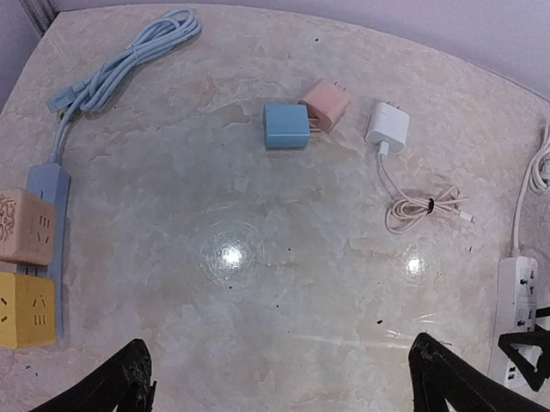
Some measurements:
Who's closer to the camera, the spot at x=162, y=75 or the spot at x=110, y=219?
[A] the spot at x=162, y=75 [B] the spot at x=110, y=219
B

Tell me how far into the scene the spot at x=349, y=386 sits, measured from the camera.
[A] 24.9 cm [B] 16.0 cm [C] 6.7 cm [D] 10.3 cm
A

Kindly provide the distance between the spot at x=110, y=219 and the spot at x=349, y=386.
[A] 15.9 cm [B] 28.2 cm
B

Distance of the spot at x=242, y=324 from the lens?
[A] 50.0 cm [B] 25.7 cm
B

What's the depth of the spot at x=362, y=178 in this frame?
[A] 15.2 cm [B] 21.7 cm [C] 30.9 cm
C

